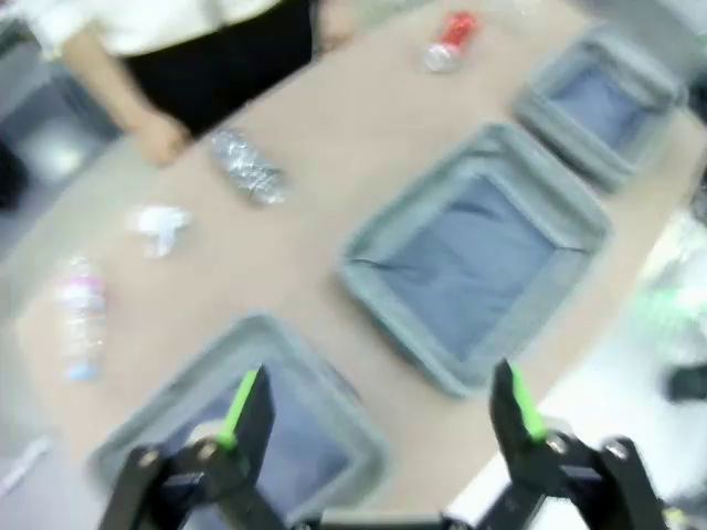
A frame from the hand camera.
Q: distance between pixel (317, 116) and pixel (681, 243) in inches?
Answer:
Estimated: 70.0 in.
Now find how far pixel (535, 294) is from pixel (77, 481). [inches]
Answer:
roughly 64.3 in
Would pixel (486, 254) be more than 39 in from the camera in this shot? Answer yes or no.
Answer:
no
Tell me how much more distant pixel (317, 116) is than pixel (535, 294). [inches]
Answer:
Around 3.1 in, I think.
